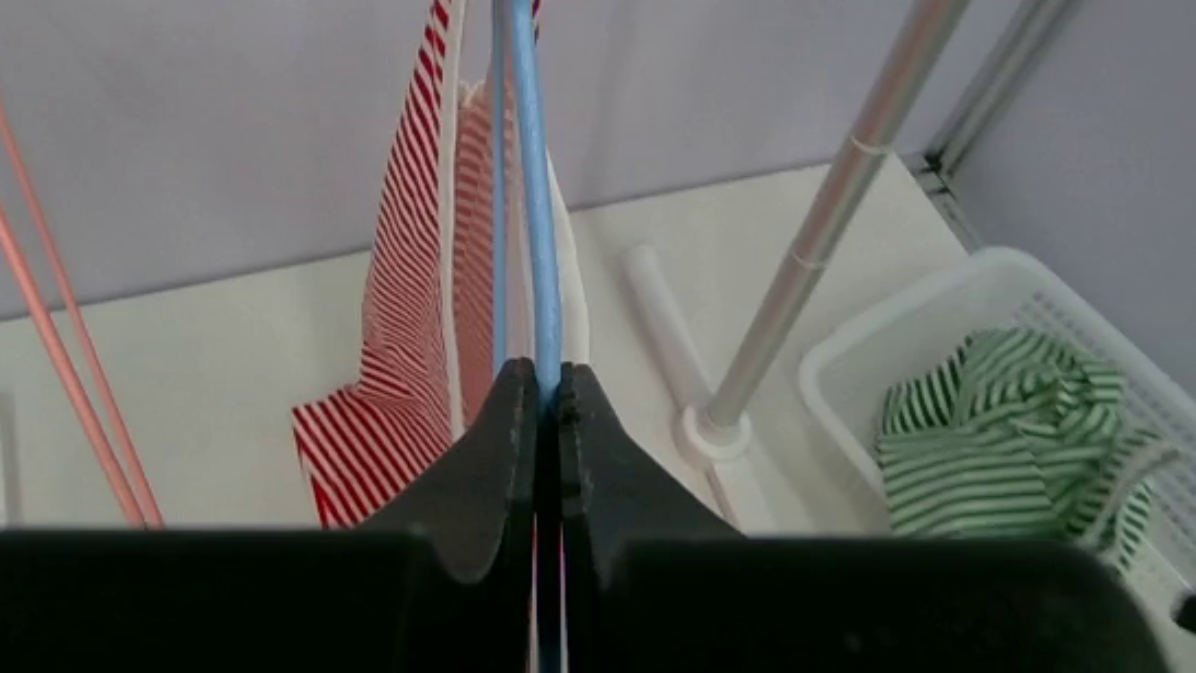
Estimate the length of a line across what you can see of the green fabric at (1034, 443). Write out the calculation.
Actual span: about 20.5 cm
Opposite edges: (880, 418), (1159, 464)
Span in pixels = sqrt((1159 - 880)^2 + (464 - 418)^2) = 283 px
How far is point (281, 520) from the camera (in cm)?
61.4
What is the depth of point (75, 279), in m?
0.673
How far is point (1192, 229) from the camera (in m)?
0.709
